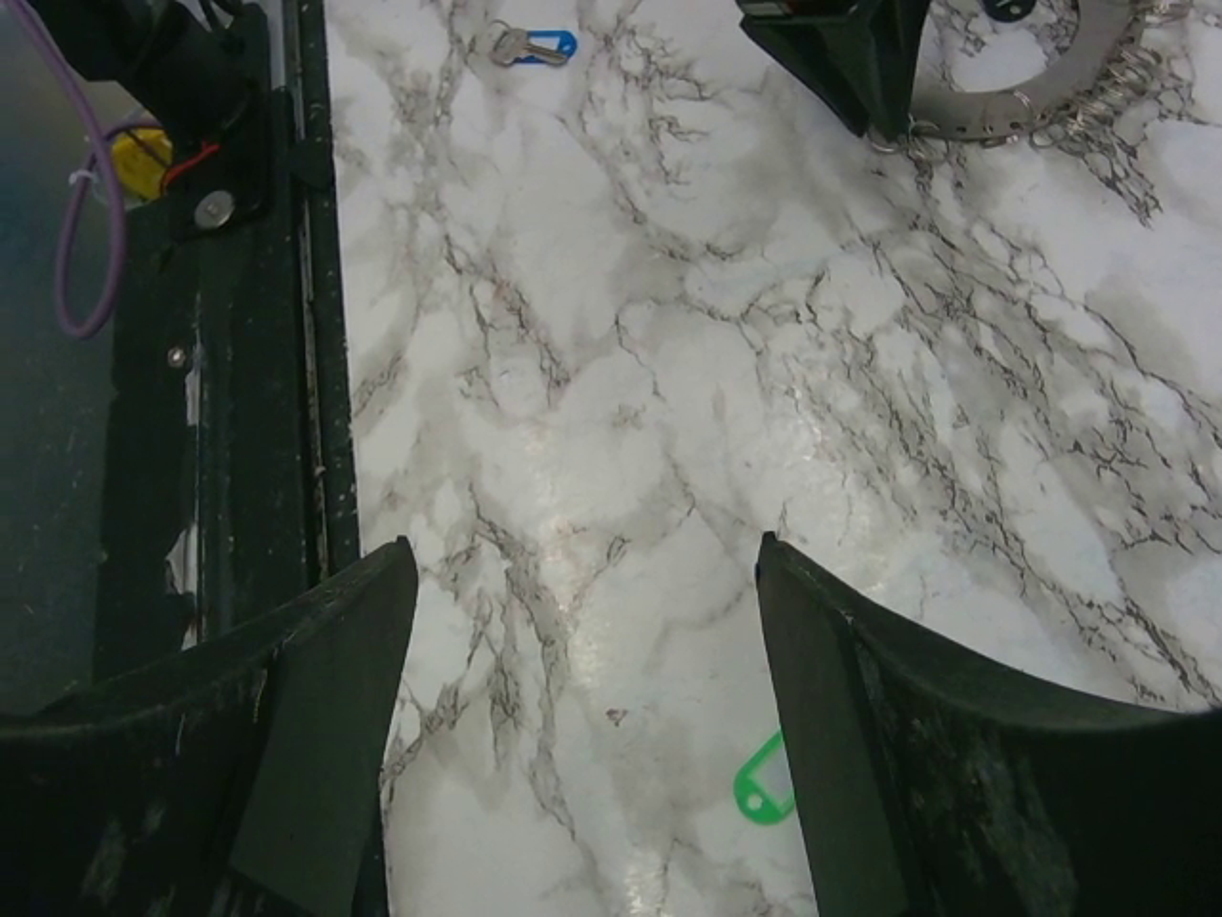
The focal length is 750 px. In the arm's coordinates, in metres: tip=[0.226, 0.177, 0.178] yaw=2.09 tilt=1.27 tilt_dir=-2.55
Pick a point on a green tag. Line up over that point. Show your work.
Green tag: at (760, 784)
Spot straight below the gripper: (704, 667)
Gap right in the picture ~ 0.018 m
Gap up in the picture ~ -0.043 m
Picture right, in the arm's axes = (cos(yaw), sin(yaw)) = (cos(2.09), sin(2.09)) = (-0.496, 0.868)
Picture up, in the arm's axes = (-sin(yaw), cos(yaw)) = (-0.868, -0.496)
Move = gap right * picture right + gap up * picture up = 0.018 * (-0.496, 0.868) + (-0.043) * (-0.868, -0.496) = (0.028, 0.037) m
Goal = tip + move = (0.226, 0.177) + (0.028, 0.037) = (0.254, 0.214) m
Distance to move = sqrt(0.028**2 + 0.037**2) = 0.046 m
Lined up already (within 0.02 m)? 0.046 >= 0.02, so no
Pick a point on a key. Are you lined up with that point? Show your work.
Key: at (516, 46)
Spot straight below the gripper: (704, 667)
Gap right in the picture ~ -0.092 m
Gap up in the picture ~ 0.369 m
Picture right, in the arm's axes = (cos(yaw), sin(yaw)) = (cos(2.09), sin(2.09)) = (-0.496, 0.868)
Picture up, in the arm's axes = (-sin(yaw), cos(yaw)) = (-0.868, -0.496)
Move = gap right * picture right + gap up * picture up = -0.092 * (-0.496, 0.868) + 0.369 * (-0.868, -0.496) = (-0.275, -0.263) m
Goal = tip + move = (0.226, 0.177) + (-0.275, -0.263) = (-0.049, -0.086) m
Distance to move = sqrt((-0.275)**2 + (-0.263)**2) = 0.381 m
Lined up (within 0.02 m)? 0.381 >= 0.02, so no
